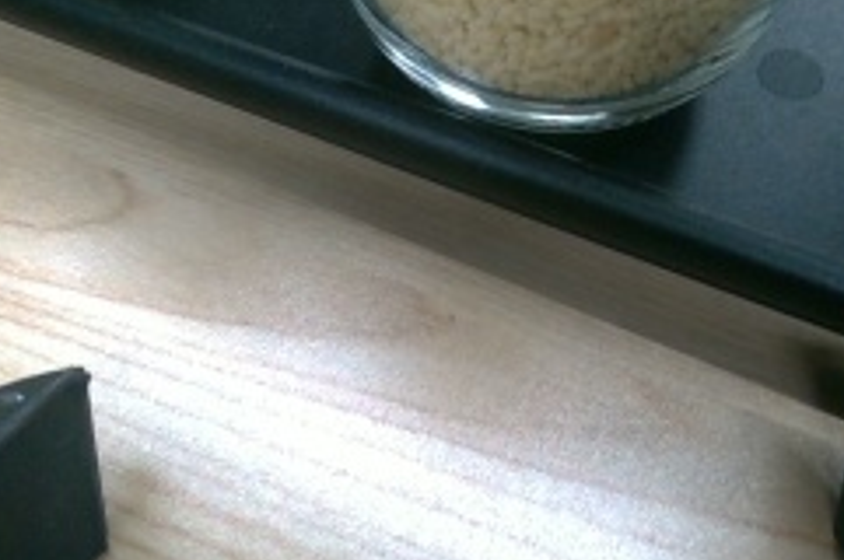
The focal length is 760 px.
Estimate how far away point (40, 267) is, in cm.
11.2
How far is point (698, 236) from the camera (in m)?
0.10
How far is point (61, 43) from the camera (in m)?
0.13
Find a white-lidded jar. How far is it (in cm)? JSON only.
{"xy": [562, 26], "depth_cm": 8.3}
